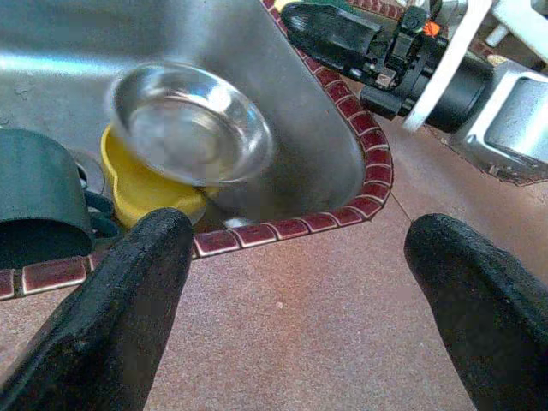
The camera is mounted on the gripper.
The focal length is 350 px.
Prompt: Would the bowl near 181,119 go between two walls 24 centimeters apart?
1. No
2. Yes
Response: 2

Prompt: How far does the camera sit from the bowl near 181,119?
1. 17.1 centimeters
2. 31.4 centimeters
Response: 2

